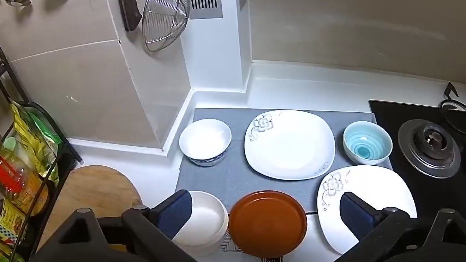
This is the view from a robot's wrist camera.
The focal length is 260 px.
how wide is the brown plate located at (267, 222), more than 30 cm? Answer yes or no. No.
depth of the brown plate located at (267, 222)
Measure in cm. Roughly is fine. ~48 cm.
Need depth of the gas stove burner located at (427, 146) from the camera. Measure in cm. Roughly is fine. ~56 cm.
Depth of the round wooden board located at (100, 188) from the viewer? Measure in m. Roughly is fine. ~0.51 m.
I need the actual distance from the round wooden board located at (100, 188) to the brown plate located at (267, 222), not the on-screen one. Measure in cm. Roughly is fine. ~40 cm.
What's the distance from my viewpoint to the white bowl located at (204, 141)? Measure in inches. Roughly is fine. ~22 in.
